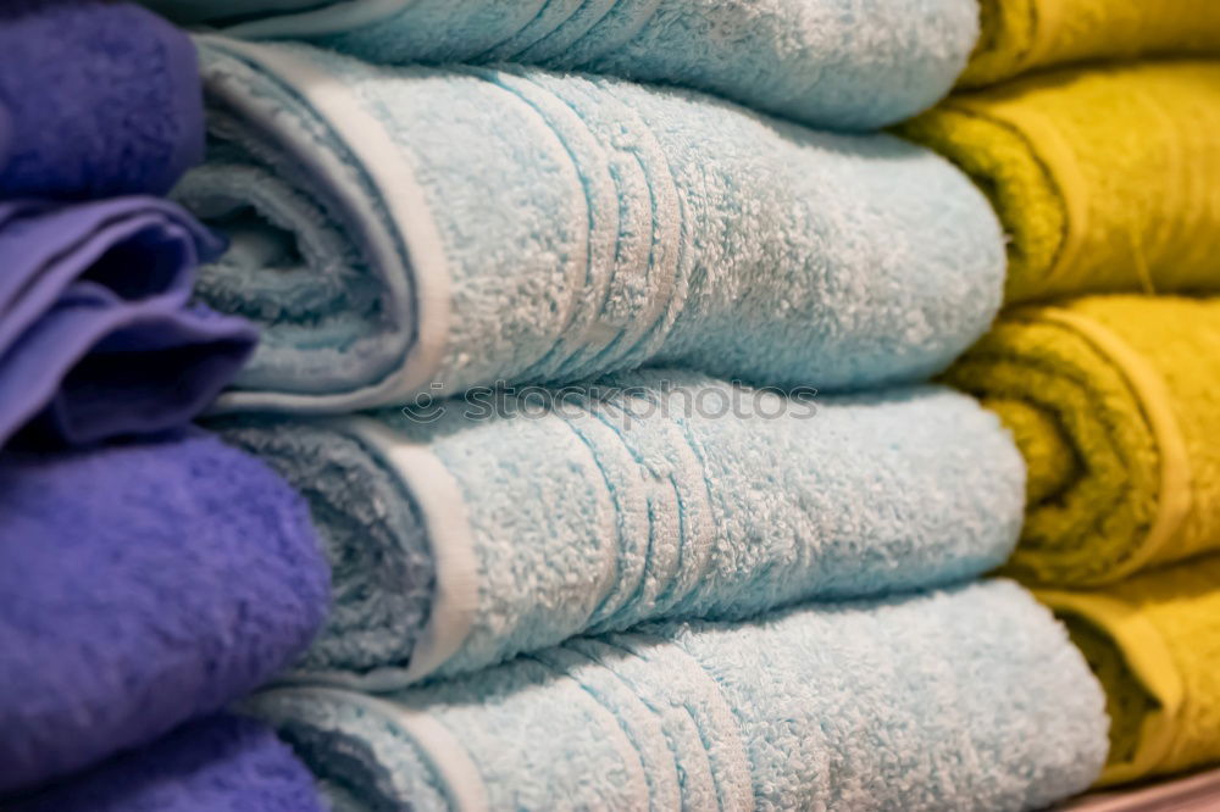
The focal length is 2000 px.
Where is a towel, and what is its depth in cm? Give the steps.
Pixel: (565, 235)
Opposite edges: (181, 193), (998, 266)
Size in pixels = √((998 − 181)² + (266 − 193)²) = 820 px
Real size ≈ 23.9 cm
Depth = focal length × real size ÷ size in pixels = 2000 × 23.9 ÷ 820 = 58.3 cm
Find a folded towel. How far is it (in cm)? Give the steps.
Pixel: (732, 716)
Opposite edges: (281, 734), (1098, 691)
Size in pixels = √((1098 − 281)² + (734 − 691)²) = 818 px
Real size ≈ 26.2 cm
Depth = focal length × real size ÷ size in pixels = 2000 × 26.2 ÷ 818 = 64.1 cm
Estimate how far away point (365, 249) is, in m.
0.546
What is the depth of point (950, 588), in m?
0.759
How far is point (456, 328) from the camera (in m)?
0.546
